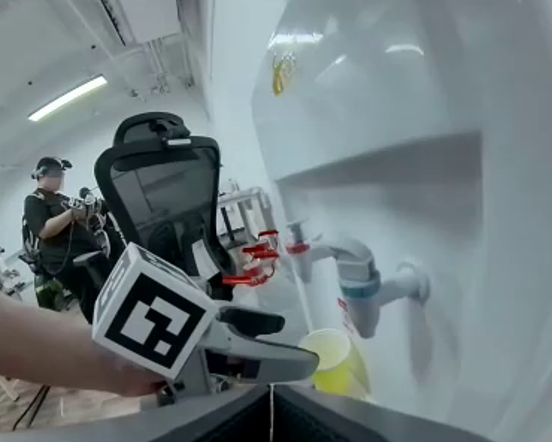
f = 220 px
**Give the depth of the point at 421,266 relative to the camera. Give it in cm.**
Roughly 11.2 cm.

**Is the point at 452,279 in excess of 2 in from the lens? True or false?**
True.

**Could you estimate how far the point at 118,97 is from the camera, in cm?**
Roughly 296.1 cm.

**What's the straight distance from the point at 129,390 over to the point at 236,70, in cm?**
Roughly 158.3 cm.

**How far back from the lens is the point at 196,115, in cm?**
Roughly 336.7 cm.

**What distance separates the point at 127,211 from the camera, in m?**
Roughly 0.601 m.

